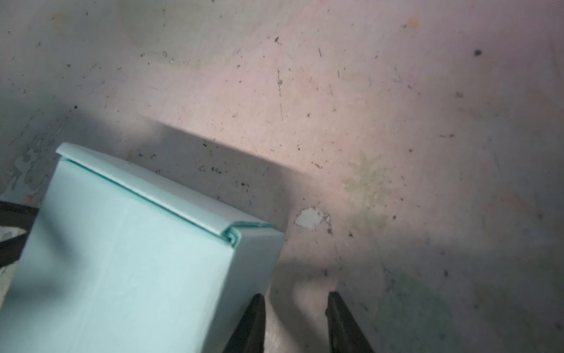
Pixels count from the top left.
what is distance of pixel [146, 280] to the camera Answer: 7.9 cm
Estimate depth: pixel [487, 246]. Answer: 8.1 cm
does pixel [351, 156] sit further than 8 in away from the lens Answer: No
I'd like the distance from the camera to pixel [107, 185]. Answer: 9.3 cm
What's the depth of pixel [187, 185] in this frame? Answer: 13.3 cm
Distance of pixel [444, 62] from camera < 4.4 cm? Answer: No
